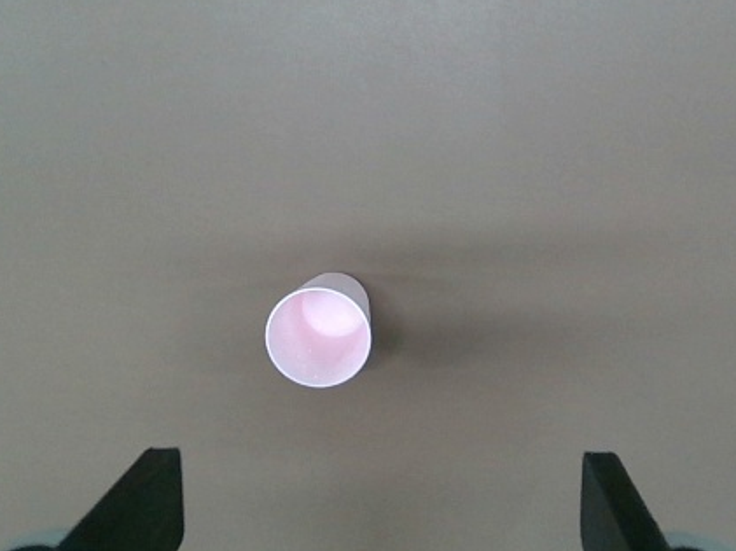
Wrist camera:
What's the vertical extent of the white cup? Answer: roughly 6.9 centimetres
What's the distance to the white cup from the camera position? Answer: roughly 56.7 centimetres
